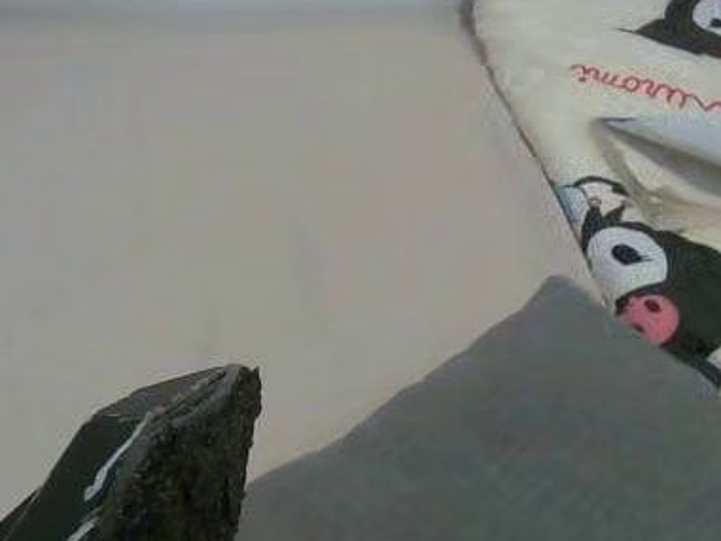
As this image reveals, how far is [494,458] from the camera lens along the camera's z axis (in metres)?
0.308

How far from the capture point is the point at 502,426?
1.052ft

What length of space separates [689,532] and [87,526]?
10.32 inches

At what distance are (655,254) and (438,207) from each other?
0.165 m

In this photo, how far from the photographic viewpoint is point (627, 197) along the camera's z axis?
1.872ft

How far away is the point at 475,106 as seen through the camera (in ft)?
2.363

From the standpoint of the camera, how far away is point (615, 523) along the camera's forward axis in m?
0.277

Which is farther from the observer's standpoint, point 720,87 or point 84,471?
point 720,87

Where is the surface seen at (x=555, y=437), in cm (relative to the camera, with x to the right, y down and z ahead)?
(8.1, 7.0, 31.0)

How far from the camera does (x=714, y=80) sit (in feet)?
2.348

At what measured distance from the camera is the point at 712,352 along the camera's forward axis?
1.507 ft

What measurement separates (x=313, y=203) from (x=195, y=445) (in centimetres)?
50.0

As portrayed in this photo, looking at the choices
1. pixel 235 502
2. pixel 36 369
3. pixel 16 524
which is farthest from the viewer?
pixel 36 369

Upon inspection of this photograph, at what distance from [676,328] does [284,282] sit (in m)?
0.256

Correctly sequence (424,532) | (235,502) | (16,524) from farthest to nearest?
(424,532), (235,502), (16,524)

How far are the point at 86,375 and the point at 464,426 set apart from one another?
233 millimetres

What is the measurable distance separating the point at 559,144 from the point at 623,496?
0.399 m

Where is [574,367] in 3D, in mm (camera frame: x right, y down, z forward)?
(100, 46, 350)

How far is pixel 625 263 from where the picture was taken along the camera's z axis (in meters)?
0.518

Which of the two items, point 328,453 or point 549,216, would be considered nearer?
point 328,453

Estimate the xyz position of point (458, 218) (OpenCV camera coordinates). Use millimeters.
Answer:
(75, -39, 578)

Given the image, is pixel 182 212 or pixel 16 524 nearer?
pixel 16 524

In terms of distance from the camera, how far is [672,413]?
1.052 ft
